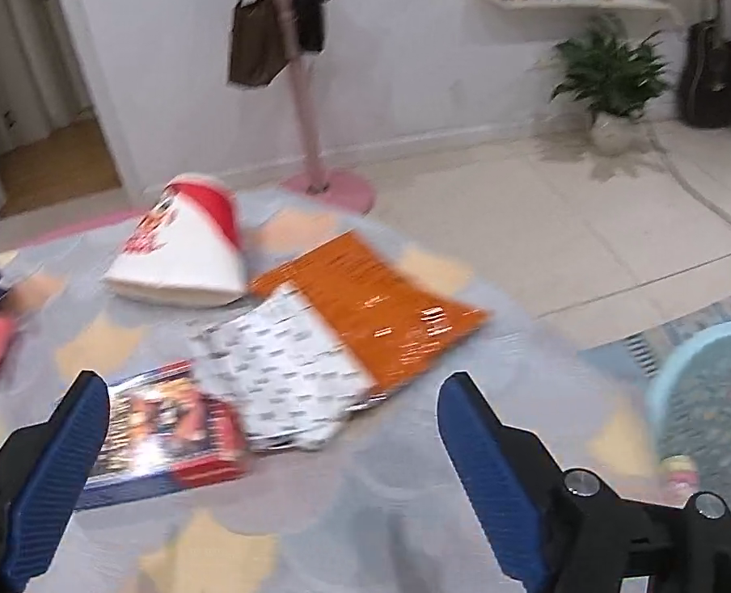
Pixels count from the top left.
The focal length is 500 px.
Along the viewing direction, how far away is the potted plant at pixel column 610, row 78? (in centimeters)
Close to 153.7 centimeters.

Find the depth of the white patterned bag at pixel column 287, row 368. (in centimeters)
It's roughly 23.2 centimeters from the lens.

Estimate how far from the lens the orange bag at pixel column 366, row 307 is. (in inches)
Maybe 10.0 inches.

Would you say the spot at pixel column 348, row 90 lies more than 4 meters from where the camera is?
No.

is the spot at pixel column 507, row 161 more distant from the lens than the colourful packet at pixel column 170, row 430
Yes.

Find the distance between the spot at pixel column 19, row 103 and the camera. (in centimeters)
It's about 240.2 centimeters away.

